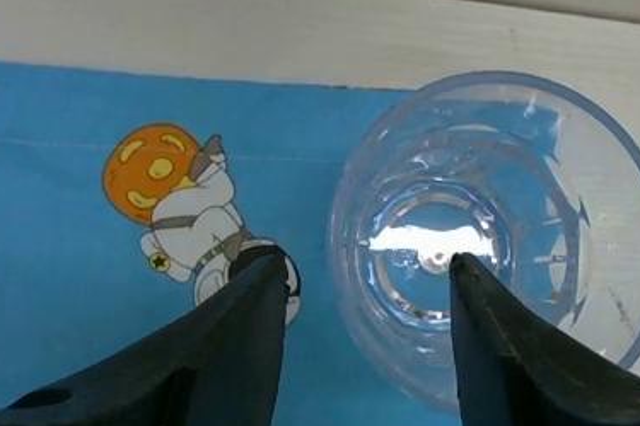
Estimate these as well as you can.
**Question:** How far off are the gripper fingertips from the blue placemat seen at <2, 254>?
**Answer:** 15 centimetres

